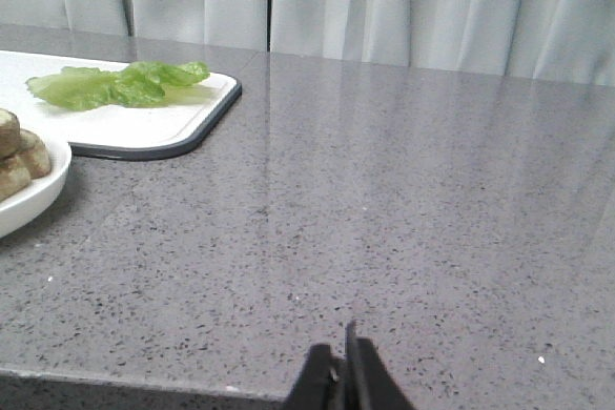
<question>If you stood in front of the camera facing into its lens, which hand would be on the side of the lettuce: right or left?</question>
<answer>right</answer>
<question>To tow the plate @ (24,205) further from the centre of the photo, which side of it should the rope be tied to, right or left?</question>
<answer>left</answer>
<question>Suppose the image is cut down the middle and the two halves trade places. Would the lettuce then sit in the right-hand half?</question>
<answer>yes</answer>
